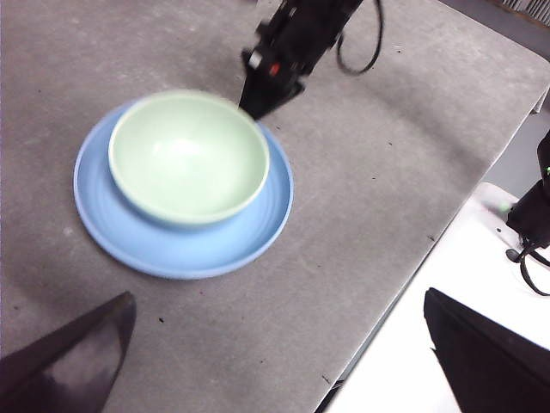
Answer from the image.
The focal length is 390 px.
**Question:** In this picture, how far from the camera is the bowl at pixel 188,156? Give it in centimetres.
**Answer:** 44.5 cm

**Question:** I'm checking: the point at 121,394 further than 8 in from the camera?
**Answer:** yes

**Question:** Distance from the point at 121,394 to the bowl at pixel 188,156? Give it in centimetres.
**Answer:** 24.6 cm

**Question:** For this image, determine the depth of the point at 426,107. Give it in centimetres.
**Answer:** 63.5 cm

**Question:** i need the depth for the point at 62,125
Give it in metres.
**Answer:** 0.473 m

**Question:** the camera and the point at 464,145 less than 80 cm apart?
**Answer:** yes

